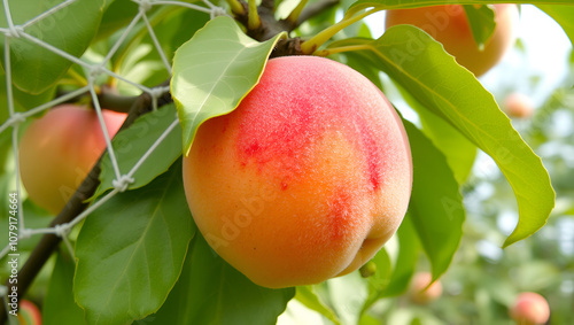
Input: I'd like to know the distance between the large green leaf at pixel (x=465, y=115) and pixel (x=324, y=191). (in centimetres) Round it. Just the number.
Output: 7
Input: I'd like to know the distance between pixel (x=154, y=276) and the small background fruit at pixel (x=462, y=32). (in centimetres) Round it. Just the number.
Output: 19
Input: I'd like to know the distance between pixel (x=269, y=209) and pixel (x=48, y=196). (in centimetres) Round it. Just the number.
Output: 19
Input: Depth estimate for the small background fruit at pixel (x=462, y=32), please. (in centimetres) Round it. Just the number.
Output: 46
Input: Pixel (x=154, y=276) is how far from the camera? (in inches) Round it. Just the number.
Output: 15
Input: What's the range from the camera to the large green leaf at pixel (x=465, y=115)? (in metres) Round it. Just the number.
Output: 0.36
